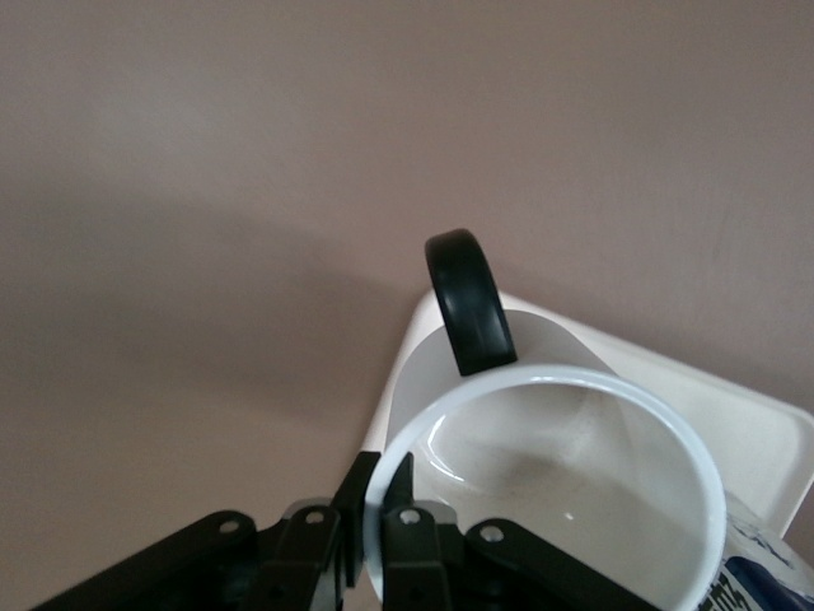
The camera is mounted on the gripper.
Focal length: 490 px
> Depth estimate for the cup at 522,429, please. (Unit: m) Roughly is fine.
0.20 m.
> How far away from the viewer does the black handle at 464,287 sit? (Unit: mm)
122 mm.
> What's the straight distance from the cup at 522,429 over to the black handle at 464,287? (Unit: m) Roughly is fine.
0.10 m.
